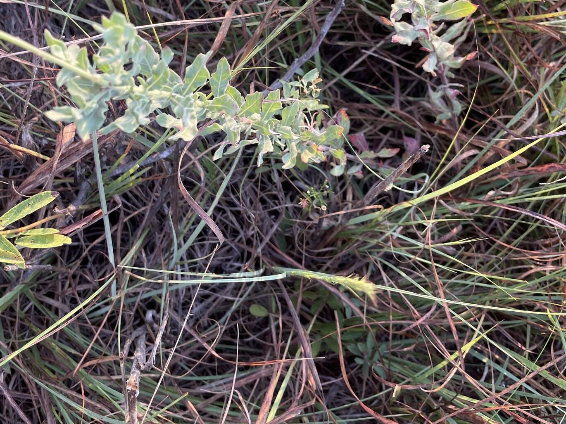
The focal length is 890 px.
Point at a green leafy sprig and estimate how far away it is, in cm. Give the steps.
Position in the image: (191, 100)
Edges: (51, 53), (341, 138)
Apparent size = √((341 - 51)² + (138 - 53)²) = 302 px
True size ≈ 16.1 cm
Depth = focal length · true size / apparent size = 890 · 16.1 / 302 = 47.4 cm
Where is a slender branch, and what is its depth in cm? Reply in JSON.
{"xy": [322, 32], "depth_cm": 61.8}
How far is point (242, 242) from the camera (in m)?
0.707
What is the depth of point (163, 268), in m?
0.651
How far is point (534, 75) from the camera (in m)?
0.674
